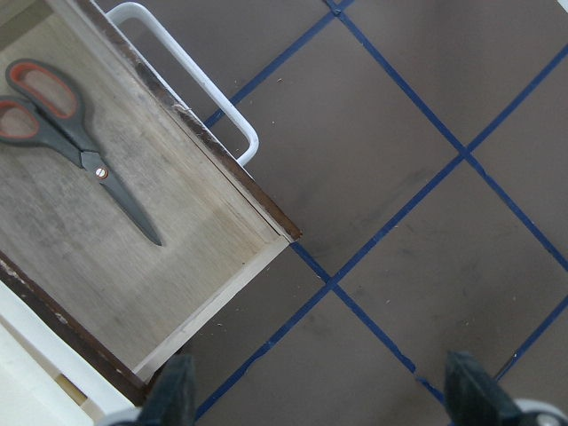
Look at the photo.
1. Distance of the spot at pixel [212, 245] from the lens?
372 millimetres.
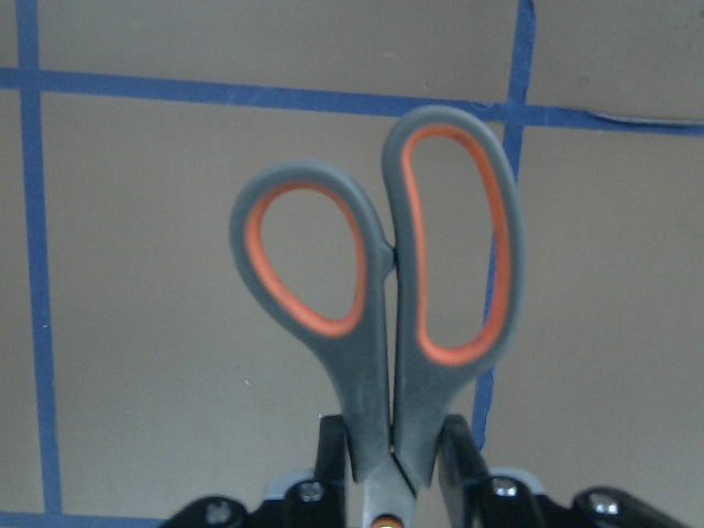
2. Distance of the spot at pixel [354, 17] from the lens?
245 millimetres.
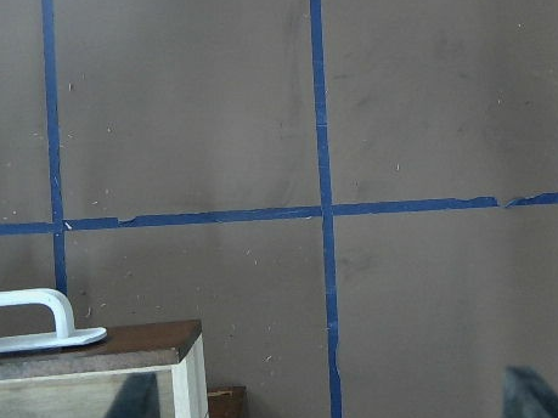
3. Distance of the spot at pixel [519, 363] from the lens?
516 millimetres.
